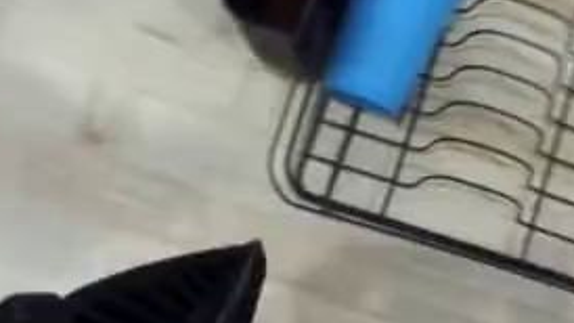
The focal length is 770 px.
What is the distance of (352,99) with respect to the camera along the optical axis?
51.5 centimetres

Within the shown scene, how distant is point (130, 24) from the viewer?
57.7cm

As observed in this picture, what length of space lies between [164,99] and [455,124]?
0.211 metres

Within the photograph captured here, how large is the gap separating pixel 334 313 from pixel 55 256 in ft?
0.634

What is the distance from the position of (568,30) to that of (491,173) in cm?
13.1

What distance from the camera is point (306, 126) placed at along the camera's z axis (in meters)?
0.569

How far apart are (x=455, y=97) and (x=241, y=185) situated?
0.171m

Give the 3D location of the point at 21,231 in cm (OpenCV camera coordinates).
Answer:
(-17.6, 4.8, 55.8)

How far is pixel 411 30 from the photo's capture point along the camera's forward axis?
474 millimetres

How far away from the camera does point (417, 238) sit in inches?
21.82

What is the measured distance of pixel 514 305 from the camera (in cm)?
55.1

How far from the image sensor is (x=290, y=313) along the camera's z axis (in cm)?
55.0

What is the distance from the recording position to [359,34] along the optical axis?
0.478m

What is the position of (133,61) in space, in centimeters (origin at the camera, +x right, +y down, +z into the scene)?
(-10.6, -7.0, 57.4)

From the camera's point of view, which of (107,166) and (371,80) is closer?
(371,80)

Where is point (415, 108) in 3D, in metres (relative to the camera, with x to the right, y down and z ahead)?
(0.096, -0.040, 0.567)

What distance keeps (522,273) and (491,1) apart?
0.692 ft

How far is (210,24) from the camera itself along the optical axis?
1.895 feet

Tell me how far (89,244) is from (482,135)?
0.954 feet

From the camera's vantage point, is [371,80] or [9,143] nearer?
[371,80]
